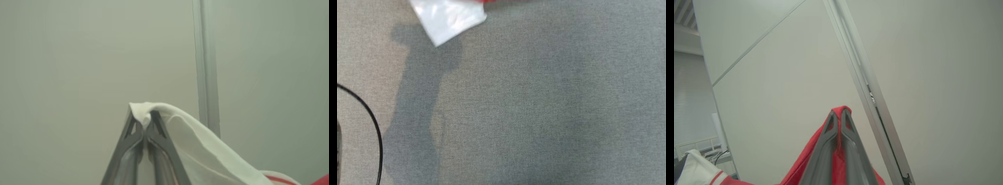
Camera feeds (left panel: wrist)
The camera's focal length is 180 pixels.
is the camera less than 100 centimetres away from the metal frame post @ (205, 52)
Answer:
yes
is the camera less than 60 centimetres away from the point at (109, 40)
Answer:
yes
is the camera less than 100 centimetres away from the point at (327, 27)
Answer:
yes
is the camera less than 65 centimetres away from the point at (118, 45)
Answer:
yes
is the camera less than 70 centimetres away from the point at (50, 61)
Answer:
yes
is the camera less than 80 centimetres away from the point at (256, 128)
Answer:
yes
